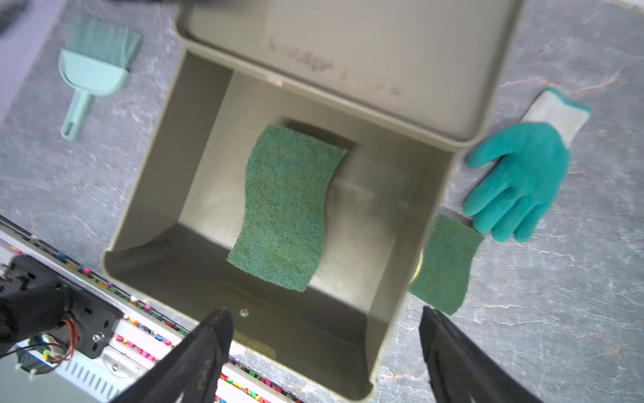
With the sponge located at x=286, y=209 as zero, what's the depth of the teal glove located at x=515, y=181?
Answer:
That's about 13.3 cm.
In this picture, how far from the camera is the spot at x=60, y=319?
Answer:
Estimated at 32.8 cm.
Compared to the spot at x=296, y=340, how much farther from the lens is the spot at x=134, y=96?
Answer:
Close to 19.9 cm.
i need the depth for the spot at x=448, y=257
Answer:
Its depth is about 30.5 cm.
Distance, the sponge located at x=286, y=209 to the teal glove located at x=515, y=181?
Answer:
32.2 cm or so.
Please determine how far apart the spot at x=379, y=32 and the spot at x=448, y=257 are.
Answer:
Around 27.3 cm.
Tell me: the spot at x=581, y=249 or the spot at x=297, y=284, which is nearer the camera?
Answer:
The spot at x=297, y=284, I think.
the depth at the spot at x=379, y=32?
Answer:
About 14.0 cm from the camera.
